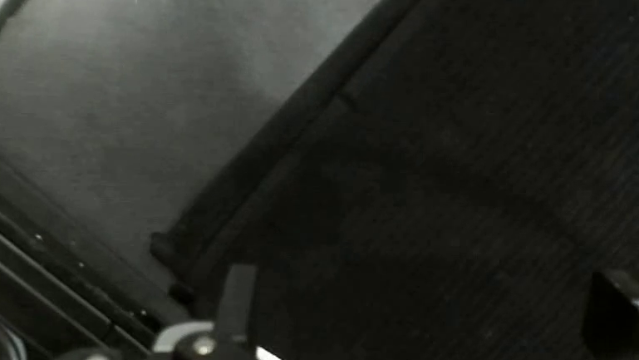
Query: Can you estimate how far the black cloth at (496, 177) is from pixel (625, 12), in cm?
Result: 9.7 cm.
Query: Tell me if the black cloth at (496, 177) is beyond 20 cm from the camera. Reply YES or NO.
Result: YES.
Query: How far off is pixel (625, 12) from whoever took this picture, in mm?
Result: 297 mm.
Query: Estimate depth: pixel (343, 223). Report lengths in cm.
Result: 30.2 cm.
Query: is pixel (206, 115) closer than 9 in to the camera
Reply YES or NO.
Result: NO.
